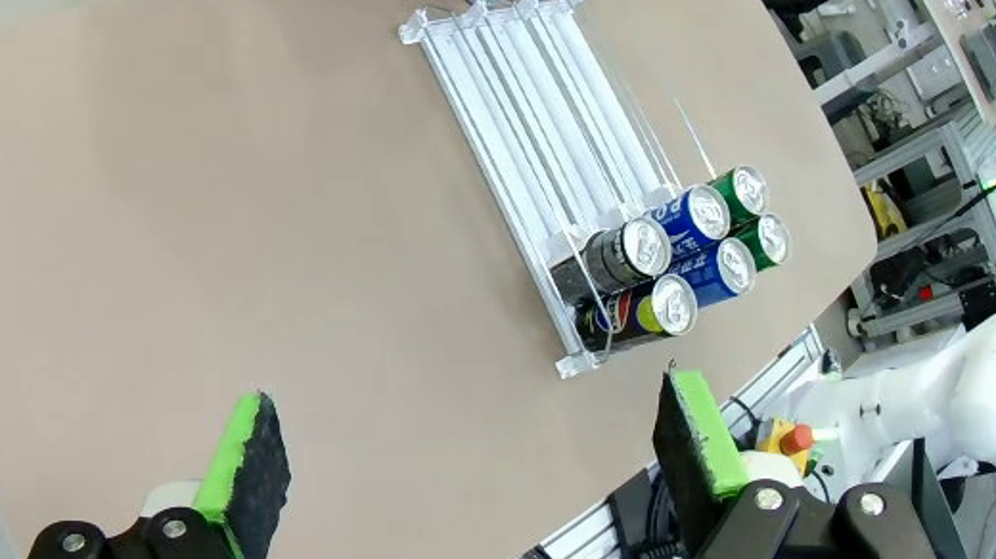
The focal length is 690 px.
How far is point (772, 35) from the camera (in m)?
1.006
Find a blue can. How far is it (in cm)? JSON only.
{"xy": [696, 221], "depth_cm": 56.8}
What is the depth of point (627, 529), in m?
0.756
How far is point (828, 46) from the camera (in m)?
2.202
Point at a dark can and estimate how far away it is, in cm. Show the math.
Pixel: (623, 255)
Endpoints: (599, 232), (622, 289)
Apparent size = √((622 − 599)² + (289 − 232)²) = 61 px
Real size ≈ 5.3 cm
Depth = focal length × real size / apparent size = 690 × 5.3 / 61 = 60.0 cm
